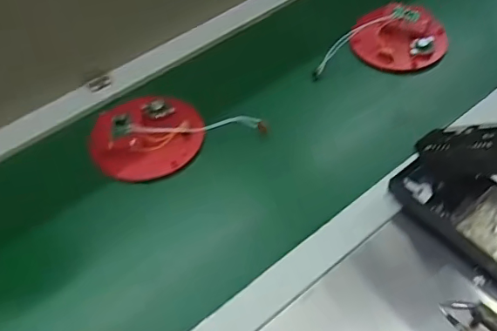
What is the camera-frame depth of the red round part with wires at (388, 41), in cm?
64.0
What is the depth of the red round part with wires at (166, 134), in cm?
55.6
